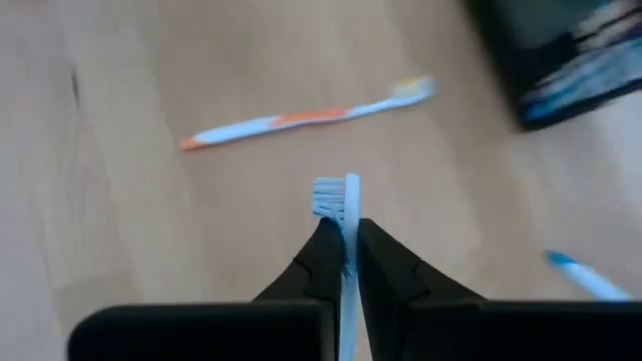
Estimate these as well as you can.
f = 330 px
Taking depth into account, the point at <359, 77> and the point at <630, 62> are seventeen centimetres apart.
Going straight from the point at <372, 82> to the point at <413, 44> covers five centimetres.
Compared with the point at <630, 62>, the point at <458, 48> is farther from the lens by seven centimetres.
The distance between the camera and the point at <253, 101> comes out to twenty-three centimetres.
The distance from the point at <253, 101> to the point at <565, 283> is twenty-seven centimetres.
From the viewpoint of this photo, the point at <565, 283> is twenty-four centimetres away.
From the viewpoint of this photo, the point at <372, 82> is twenty-five centimetres away.
